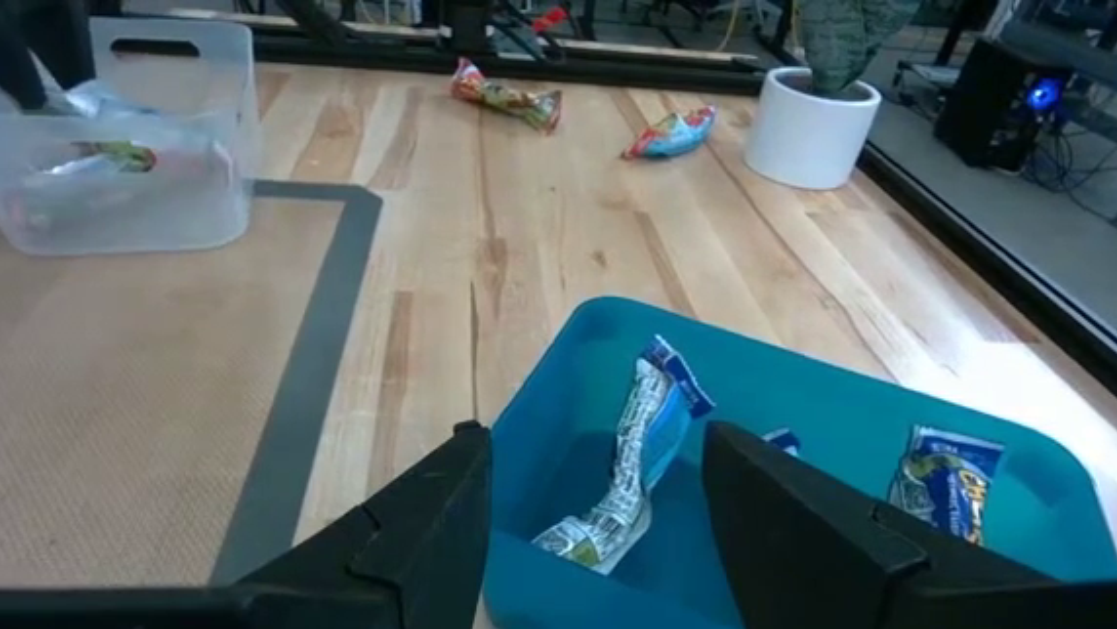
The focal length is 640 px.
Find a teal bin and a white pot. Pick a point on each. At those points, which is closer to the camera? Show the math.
Teal bin: at (639, 626), depth ≈ 17.5 cm
White pot: at (809, 129), depth ≈ 51.1 cm
Comparison: 17.5 < 51.1
Answer: teal bin
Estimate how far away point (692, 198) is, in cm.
50.1
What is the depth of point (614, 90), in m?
0.692
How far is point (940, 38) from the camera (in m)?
4.083
